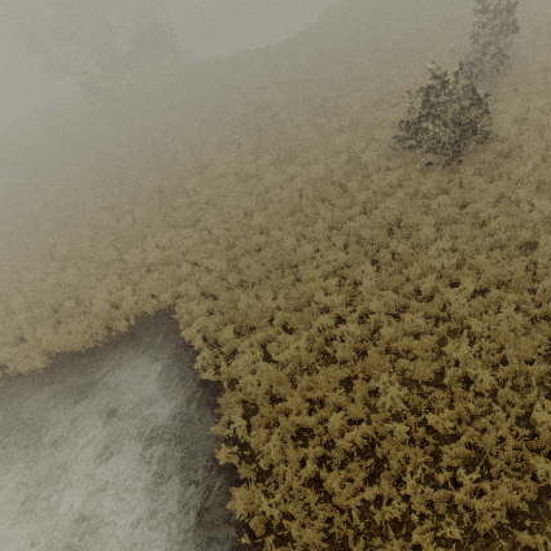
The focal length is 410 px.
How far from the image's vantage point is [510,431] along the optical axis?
6813 millimetres

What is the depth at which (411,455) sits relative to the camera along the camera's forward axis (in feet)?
22.4

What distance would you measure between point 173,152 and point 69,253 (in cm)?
921

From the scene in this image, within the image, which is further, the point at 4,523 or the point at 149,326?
the point at 149,326

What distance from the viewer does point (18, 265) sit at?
2059 centimetres

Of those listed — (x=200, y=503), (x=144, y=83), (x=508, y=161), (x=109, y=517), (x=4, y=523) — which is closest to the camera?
(x=200, y=503)

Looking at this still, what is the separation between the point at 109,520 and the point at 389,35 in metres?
32.2

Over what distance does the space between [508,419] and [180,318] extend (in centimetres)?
988

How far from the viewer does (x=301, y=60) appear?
32.5m

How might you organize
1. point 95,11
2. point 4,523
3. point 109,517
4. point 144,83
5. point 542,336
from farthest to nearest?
point 144,83, point 95,11, point 4,523, point 109,517, point 542,336

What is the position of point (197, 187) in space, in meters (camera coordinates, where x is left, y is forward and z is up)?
(3.55, 21.04, 4.12)

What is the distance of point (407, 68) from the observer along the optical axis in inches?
892

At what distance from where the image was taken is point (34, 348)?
14.7 metres

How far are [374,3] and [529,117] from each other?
1256 inches

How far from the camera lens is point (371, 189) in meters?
14.5

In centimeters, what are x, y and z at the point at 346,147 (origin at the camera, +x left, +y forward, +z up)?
(-322, 1841, 553)

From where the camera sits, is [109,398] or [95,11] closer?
[109,398]

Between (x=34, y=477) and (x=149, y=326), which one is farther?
(x=149, y=326)

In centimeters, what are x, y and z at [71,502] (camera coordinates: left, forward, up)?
(468, 996, -534)

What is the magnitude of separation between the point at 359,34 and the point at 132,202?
75.5 ft

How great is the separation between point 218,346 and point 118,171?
17858mm

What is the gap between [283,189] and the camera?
17.2 m
